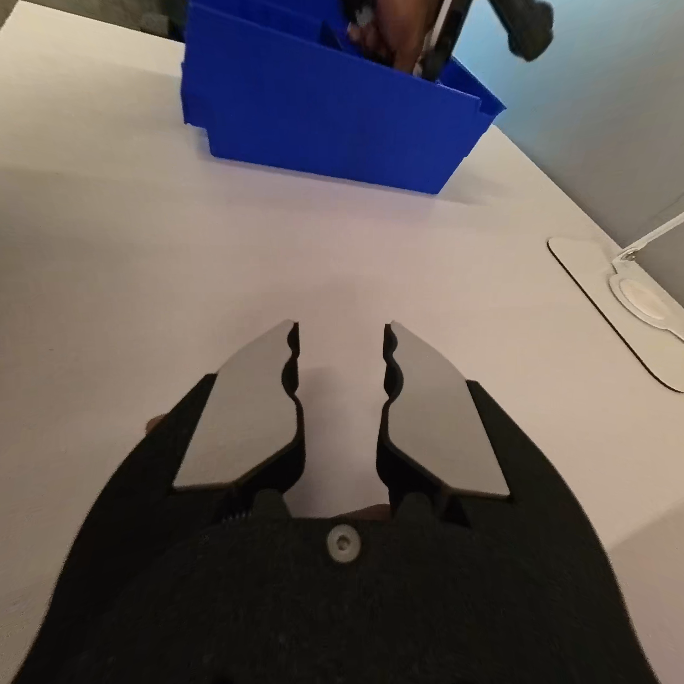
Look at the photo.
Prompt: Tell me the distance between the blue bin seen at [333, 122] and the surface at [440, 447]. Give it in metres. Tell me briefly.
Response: roughly 0.295 metres

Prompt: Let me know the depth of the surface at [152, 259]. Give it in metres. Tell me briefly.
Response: 0.192 metres from the camera.

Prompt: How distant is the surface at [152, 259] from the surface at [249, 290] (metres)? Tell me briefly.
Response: Roughly 0.065 metres in a straight line.

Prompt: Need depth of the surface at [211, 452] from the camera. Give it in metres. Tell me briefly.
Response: Roughly 0.067 metres from the viewpoint.

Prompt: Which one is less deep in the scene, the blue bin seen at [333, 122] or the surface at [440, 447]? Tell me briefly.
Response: The surface at [440, 447].

